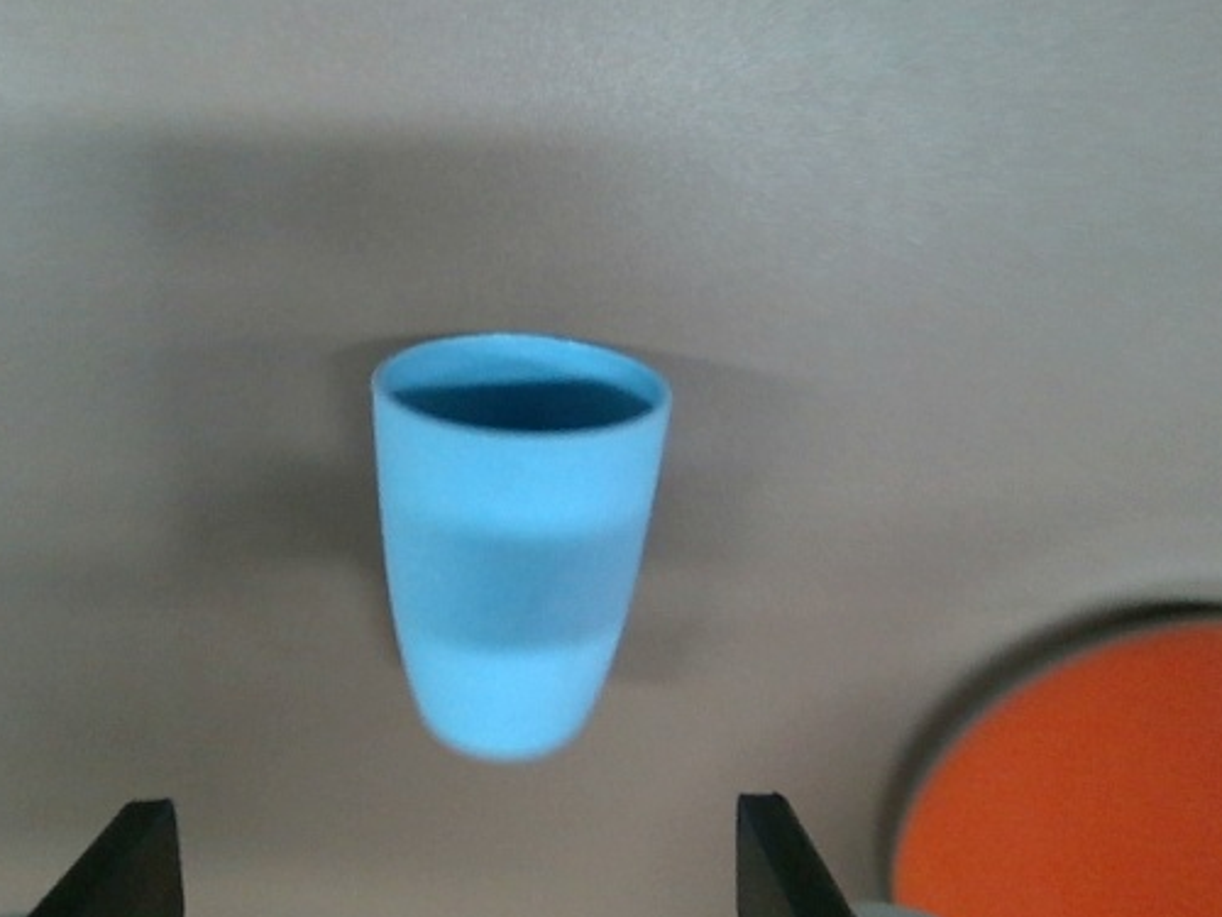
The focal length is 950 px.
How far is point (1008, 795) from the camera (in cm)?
26.5
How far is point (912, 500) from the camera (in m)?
0.285
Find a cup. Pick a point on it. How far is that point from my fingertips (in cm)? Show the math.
Where the fingertips would meet: at (459, 813), depth ≈ 16.4 cm
Cup: at (516, 541), depth ≈ 22.7 cm
Forward = object depth - fingertip depth = 22.7 - 16.4 = 6.3 cm
Right of the fingertips ≈ 1.0 cm
Down from the fingertips ≈ -4.2 cm
Straight-line distance = sqrt(forward^2 + right^2 + down^2) = sqrt(6.3^2 + 1.0^2 + (-4.2)^2) = 7.6 cm
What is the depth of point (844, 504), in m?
0.286
